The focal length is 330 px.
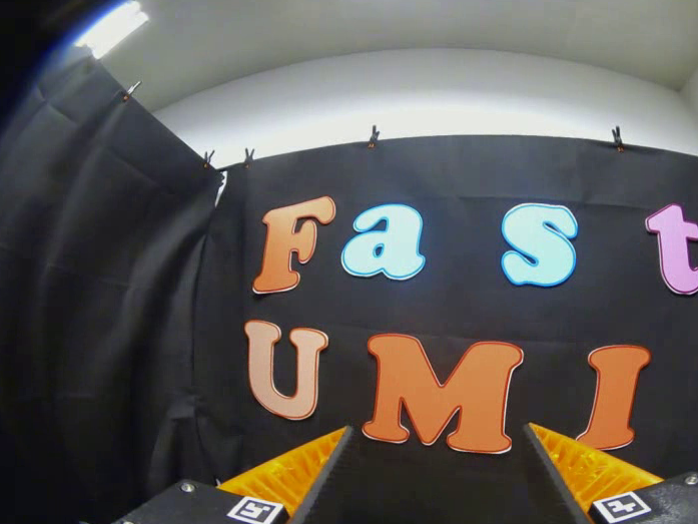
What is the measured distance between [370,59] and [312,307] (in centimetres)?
157.2

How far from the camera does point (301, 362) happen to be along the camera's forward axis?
847 millimetres

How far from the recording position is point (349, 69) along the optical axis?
5.029ft

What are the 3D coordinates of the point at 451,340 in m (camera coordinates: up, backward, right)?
(-0.201, -0.688, 0.224)

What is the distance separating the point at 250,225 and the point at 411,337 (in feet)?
2.447

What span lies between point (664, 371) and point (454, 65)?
165.6cm

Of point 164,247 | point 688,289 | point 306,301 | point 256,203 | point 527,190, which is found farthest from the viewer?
point 256,203

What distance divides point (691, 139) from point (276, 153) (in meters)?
1.898

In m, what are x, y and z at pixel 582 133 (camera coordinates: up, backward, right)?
(0.614, -0.946, 0.840)

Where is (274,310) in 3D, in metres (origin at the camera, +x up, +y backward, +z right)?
(-0.156, -0.959, -0.226)

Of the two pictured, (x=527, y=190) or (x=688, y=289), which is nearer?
(x=688, y=289)

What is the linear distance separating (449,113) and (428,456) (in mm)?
1355

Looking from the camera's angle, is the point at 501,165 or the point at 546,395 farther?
the point at 501,165

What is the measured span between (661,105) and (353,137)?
153.9 centimetres

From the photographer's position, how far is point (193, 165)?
1.216m

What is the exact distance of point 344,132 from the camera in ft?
4.294

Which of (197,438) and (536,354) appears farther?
(197,438)

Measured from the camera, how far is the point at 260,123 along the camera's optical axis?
61.78 inches

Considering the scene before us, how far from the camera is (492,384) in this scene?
1.996ft

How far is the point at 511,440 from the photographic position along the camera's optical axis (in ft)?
1.784

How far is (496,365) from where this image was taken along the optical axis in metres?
0.619

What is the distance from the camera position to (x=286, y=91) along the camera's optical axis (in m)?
1.633

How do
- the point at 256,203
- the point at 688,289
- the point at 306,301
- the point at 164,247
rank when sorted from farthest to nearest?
the point at 256,203, the point at 164,247, the point at 306,301, the point at 688,289
